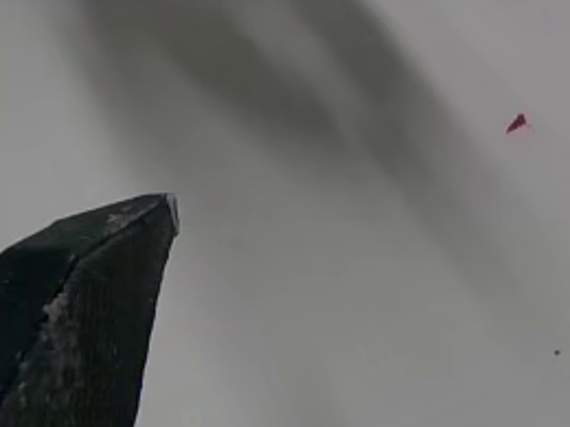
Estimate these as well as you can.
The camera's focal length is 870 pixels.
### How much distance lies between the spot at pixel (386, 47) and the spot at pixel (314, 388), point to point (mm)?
I'd say 98 mm.

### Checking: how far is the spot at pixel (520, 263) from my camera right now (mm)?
It's roughly 191 mm from the lens.

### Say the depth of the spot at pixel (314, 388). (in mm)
Roughly 184 mm.

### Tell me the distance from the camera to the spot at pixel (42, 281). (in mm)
Close to 75 mm.

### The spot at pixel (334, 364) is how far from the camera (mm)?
Depth: 186 mm.

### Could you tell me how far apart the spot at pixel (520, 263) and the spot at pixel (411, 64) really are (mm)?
It comes to 67 mm.

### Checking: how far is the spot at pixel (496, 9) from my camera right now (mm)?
235 mm.

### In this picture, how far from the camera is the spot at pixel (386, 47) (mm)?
It's 234 mm away.

